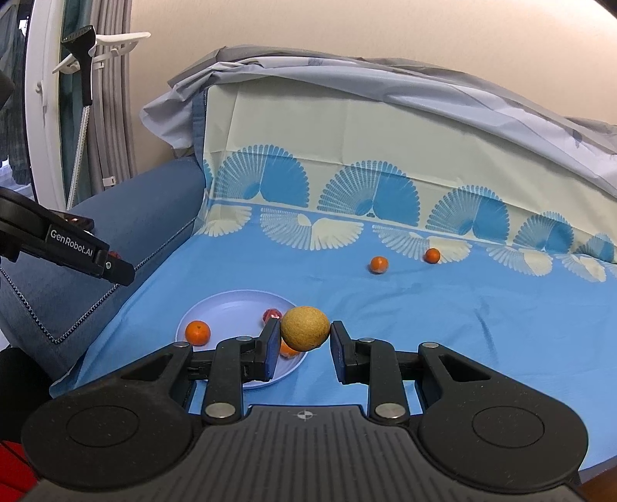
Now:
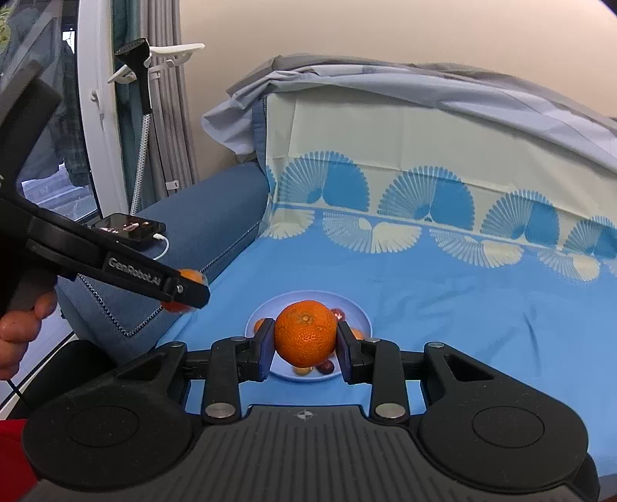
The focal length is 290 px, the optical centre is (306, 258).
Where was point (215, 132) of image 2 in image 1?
[153, 125]
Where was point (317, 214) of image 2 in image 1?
[254, 210]
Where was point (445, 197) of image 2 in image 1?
[388, 192]
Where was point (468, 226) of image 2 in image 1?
[413, 221]
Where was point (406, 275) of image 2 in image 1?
[347, 273]
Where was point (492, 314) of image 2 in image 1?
[441, 311]
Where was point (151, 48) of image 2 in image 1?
[98, 36]
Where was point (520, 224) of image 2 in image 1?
[467, 219]
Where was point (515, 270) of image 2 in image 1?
[463, 265]
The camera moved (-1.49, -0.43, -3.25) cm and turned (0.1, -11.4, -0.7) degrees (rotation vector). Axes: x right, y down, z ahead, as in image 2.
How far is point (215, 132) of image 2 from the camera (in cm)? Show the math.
In image 1: (153, 125)
Lens distortion: too large to triangulate
Estimated depth ~ 82.6 cm
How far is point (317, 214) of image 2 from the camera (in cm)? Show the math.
In image 1: (254, 210)
Lens distortion: small
Corrected for the turn = (254, 210) rotated by (-0.1, 11.4, 0.7) degrees = (313, 211)
Shift in x = 313 - 317 = -4 px, too small to triangulate
Estimated depth ~ 81.5 cm
